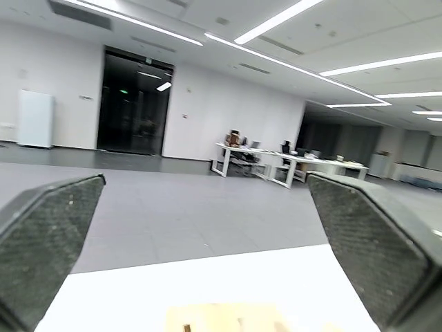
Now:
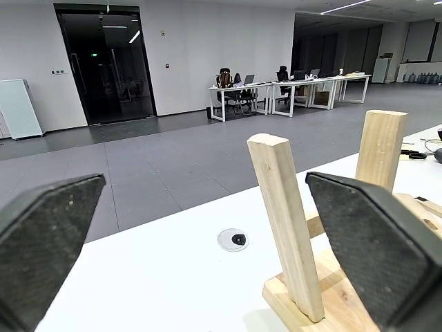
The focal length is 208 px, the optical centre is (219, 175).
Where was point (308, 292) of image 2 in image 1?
out of view
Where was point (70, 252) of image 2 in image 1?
on the gripper
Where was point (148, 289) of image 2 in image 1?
out of view
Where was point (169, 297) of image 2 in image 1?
out of view
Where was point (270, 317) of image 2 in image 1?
out of view
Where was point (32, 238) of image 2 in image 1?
on the gripper
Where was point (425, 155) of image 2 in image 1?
hidden
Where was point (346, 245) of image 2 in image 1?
on the gripper
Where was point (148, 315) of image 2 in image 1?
out of view
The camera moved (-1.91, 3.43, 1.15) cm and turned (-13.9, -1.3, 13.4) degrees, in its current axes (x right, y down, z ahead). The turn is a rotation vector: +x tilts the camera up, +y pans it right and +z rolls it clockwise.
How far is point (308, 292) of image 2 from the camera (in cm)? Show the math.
Same point in image 1: out of view, so can't triangulate
Estimated depth ≈ 21.9 cm
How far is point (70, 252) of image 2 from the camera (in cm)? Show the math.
Same point in image 1: it moves with the camera, so can't triangulate
Estimated depth ≈ 7.3 cm
